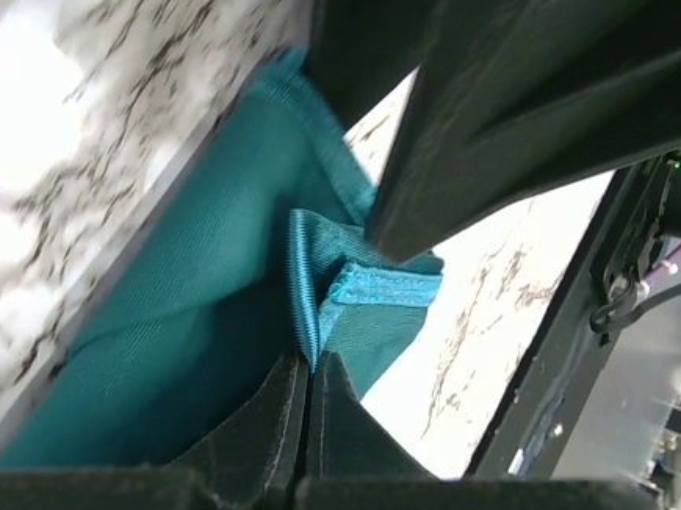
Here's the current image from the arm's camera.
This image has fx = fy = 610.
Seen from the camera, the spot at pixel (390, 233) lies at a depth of 4.7 in.
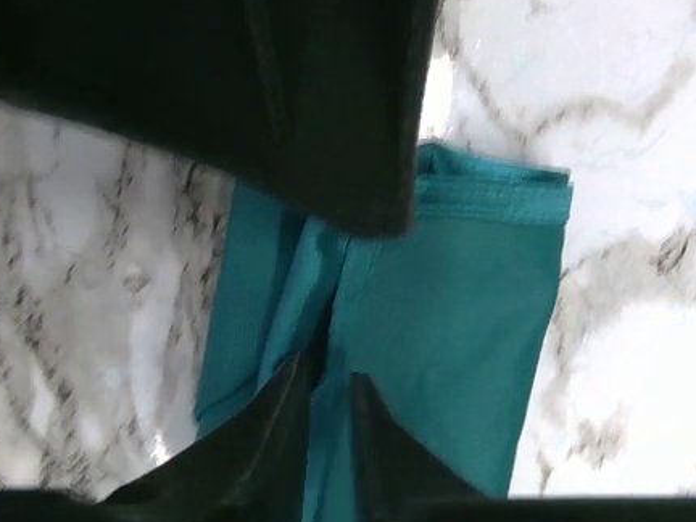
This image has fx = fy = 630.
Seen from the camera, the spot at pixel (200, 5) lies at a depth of 3.5 in.
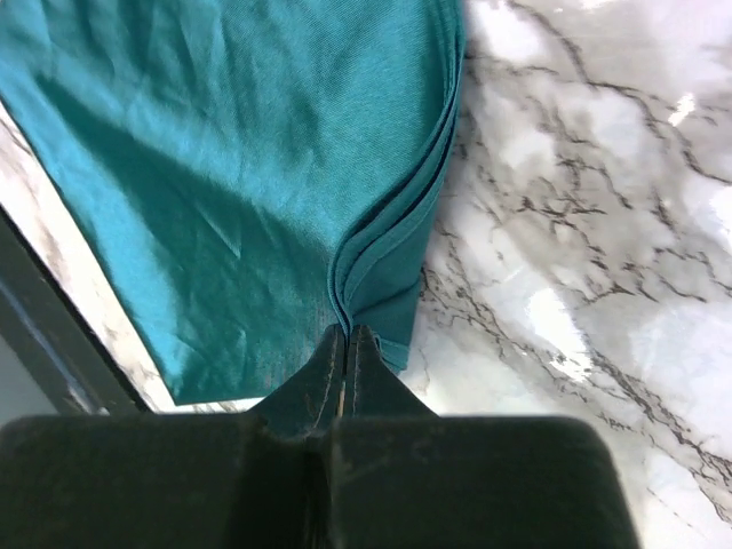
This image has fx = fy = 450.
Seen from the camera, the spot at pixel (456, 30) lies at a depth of 5.6 in.
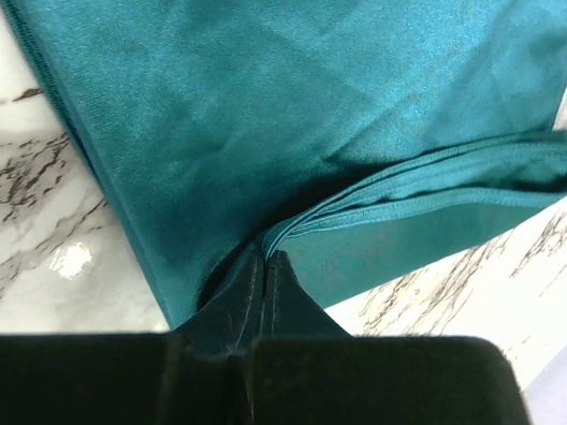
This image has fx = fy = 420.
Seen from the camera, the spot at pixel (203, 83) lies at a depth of 4.8 in.
